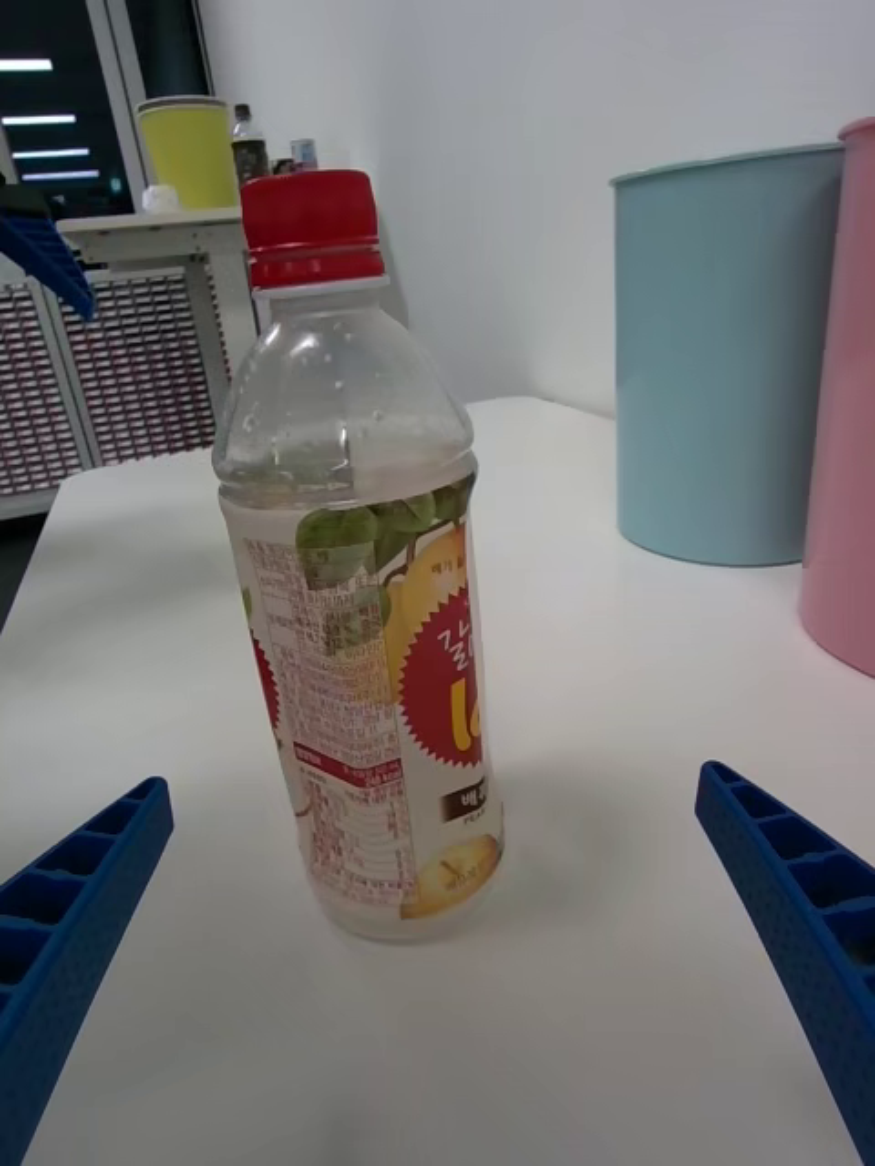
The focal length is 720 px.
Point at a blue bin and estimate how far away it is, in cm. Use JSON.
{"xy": [720, 301], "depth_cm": 37.4}
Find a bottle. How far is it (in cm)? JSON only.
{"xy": [345, 492], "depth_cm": 15.9}
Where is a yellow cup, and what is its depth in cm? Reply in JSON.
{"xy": [192, 148], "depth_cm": 147.8}
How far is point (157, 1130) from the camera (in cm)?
17.3
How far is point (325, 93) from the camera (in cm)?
147.4
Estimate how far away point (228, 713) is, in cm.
33.8
